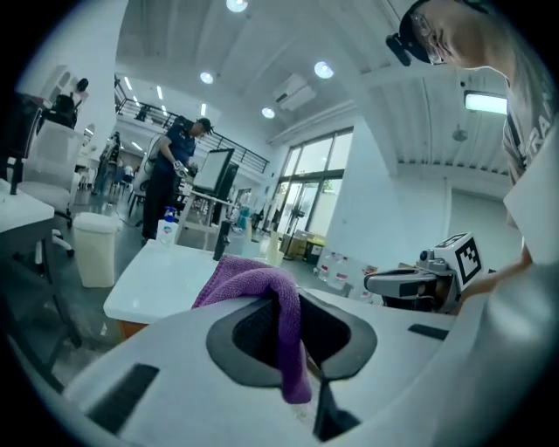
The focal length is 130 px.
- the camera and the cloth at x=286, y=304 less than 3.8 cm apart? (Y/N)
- N
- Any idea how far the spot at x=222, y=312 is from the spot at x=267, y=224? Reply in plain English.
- About 547 cm.
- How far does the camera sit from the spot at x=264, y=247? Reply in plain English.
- The depth is 335 cm.
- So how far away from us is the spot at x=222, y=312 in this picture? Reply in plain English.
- The depth is 6 cm.
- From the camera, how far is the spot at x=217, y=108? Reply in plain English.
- Estimated at 456 cm.
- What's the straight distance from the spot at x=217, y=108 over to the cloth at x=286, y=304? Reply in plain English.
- Around 768 cm, point to point.
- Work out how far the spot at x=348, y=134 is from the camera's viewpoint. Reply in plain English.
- The spot at x=348, y=134 sits about 369 cm away.
